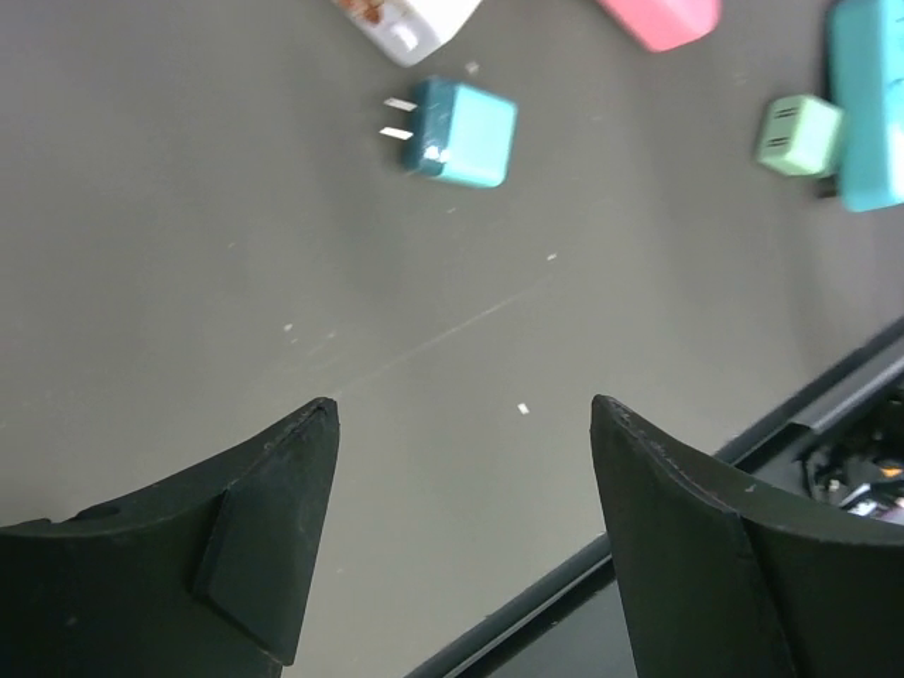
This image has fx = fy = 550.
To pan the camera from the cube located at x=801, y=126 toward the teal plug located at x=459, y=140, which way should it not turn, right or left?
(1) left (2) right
2
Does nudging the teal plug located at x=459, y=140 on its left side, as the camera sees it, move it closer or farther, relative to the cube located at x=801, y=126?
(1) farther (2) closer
2
